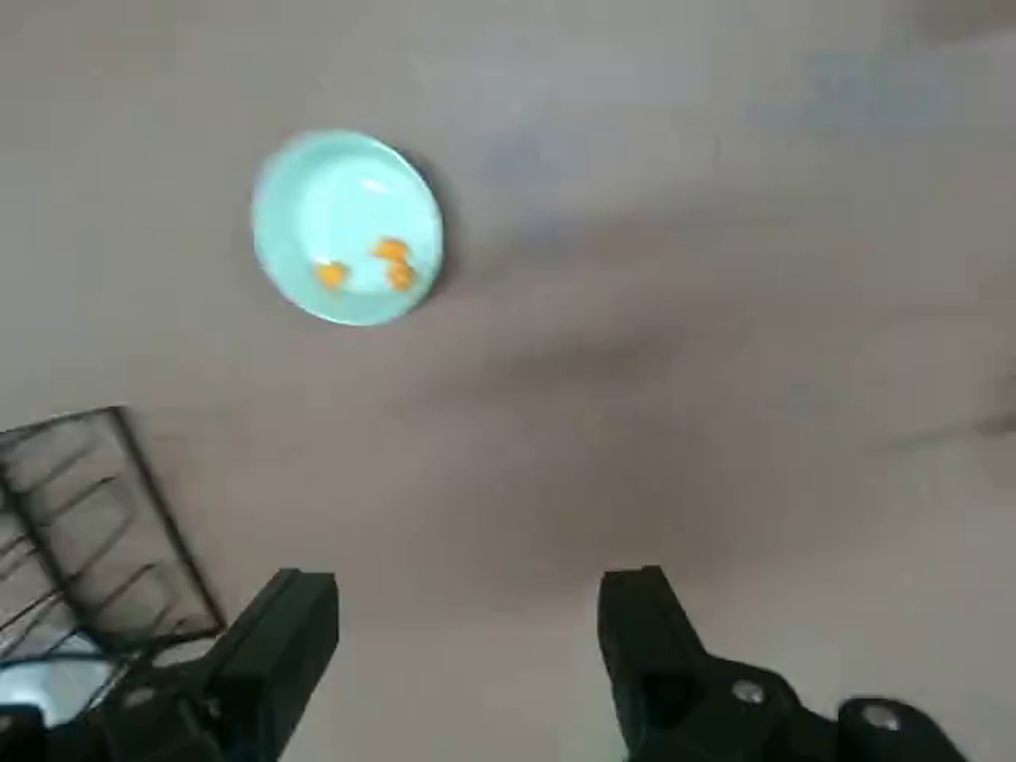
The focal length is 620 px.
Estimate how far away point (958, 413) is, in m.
0.46
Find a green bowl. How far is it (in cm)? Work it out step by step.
Location: (337, 191)
Endpoints: (347, 132), (347, 324)
Size in the image = 324 - 132 = 192 px
Actual size ≈ 12.3 cm
Depth = focal length · actual size / size in the image = 620 · 12.3 / 192 = 39.7 cm
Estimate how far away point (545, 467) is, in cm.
48.9
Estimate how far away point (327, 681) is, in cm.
57.6
